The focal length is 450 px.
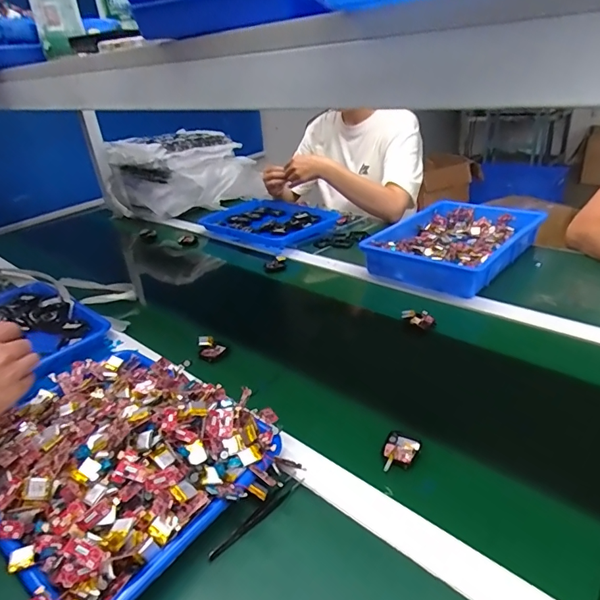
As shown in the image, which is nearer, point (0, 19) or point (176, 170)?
point (0, 19)

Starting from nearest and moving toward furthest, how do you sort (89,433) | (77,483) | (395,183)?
(77,483) → (89,433) → (395,183)

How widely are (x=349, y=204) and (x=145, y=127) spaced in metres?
0.605

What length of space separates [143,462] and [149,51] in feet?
1.316

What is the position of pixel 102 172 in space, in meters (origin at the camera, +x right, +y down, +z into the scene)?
(-0.614, -0.397, 1.390)

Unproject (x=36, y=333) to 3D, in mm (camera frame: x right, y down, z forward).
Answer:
(-456, 59, 771)

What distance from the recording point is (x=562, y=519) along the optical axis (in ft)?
1.332

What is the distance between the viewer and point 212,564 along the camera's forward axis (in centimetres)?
40.2

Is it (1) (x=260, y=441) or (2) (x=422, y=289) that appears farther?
(2) (x=422, y=289)

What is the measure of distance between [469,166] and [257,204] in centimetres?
173.9

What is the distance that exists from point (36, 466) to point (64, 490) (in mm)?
61

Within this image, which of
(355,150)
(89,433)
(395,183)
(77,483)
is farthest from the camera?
(355,150)

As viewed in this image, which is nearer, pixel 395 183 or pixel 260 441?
pixel 260 441

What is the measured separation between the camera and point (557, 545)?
1.297 ft

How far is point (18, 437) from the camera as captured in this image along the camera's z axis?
483 mm

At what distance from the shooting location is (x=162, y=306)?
1683 mm

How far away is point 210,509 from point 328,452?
34.3 cm

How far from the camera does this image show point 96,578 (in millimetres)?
355

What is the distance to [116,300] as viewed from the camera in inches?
33.56

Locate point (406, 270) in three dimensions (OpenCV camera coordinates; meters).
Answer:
(0.198, -0.054, 0.829)

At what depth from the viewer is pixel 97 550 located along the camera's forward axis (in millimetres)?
361

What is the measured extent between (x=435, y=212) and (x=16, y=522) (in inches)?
36.52

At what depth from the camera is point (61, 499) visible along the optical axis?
1.365ft
